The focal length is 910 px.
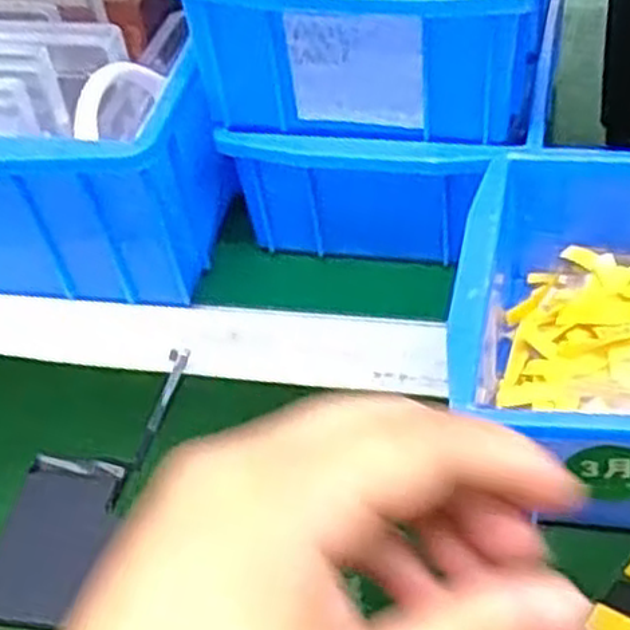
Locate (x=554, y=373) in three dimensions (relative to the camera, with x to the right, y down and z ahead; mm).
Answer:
(85, 20, 315)

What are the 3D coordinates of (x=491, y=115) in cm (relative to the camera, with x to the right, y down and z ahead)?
(6.7, -7.3, 35.2)

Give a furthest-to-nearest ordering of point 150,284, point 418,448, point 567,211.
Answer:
point 150,284 → point 567,211 → point 418,448

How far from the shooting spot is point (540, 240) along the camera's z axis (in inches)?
14.39

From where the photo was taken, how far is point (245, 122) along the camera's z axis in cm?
38.0

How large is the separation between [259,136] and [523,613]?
26.0 cm

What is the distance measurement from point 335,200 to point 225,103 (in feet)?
0.190

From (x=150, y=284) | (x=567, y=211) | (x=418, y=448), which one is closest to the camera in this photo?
(x=418, y=448)

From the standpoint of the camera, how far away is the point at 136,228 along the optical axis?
384mm

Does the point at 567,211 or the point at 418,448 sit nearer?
the point at 418,448

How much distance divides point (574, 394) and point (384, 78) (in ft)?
0.455

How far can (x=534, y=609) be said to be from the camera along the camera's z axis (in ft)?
0.530

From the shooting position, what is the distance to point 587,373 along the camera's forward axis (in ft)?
1.016

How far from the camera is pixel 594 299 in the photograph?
1.067 feet

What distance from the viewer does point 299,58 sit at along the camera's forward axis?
1.169 feet

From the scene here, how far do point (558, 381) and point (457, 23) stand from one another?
128 mm

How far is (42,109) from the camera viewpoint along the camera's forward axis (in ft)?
1.347

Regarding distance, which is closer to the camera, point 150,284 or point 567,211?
point 567,211

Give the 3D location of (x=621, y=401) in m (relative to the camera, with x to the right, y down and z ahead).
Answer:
(0.103, 0.029, 0.297)

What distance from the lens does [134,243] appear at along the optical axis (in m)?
0.389

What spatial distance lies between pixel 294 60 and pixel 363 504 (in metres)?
0.231
